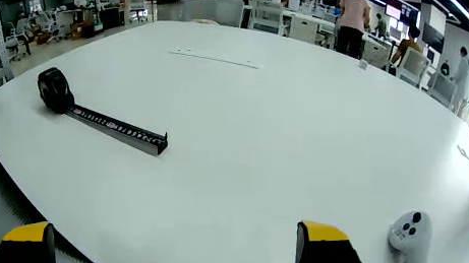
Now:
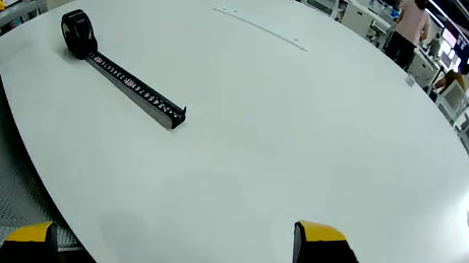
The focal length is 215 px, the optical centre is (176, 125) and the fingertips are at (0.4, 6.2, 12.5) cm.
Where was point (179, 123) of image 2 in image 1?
[163, 148]
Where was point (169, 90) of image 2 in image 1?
[147, 125]
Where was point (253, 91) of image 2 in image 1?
[222, 112]
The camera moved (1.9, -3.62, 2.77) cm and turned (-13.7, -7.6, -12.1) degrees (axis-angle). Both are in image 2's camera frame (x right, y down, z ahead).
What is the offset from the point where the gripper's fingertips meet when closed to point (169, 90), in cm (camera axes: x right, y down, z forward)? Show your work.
In image 1: (147, 125)
Lens distortion: small
Corrected for the turn = (147, 125) rotated by (13.7, 7.6, 12.1) degrees = (181, 70)
Shift in y = 70 - 90 = -20 px
Pixels from centre = 70 - 125 = -55 px
Depth = (focal length * move down - pixels from centre * move ahead) / shift = (215 * (-3.62) - (-55) * 2.77) / (-20) = (-778.3 - (-152.35)) / (-20) = -625.95 / (-20) = 31.3 cm
Right of the camera = (x - centre x) * depth / focal length = (169 - 176) * 31.3 / 215 = -1.0 cm
Down from the camera = (y - centre y) * depth / focal length = (90 - 125) * 31.3 / 215 = -5.1 cm
Offset = (right, down, depth) - fingertips = (-1.0, -5.1, 31.3) - (0.4, 6.2, 12.5) = (-1.4, -11.3, 18.8) cm
Would closing now pinch that exact spot? no
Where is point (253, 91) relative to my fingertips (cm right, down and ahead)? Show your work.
In image 1: (222, 112)
Lens distortion: small
Corrected for the turn = (222, 112) rotated by (13.7, 7.6, 12.1) degrees = (263, 72)
Shift in y = 72 - 91 = -19 px
Pixels from centre = 72 - 125 = -53 px
Depth = (focal length * move down - pixels from centre * move ahead) / shift = (215 * (-3.62) - (-53) * 2.77) / (-19) = (-778.3 - (-146.81)) / (-19) = -631.49 / (-19) = 33.2 cm
Right of the camera ~ 12.5 cm
Down from the camera ~ -5.5 cm
Offset = (right, down, depth) - fingertips = (12.5, -5.5, 33.2) - (0.4, 6.2, 12.5) = (12.1, -11.7, 20.7) cm
Would closing now pinch that exact spot? no
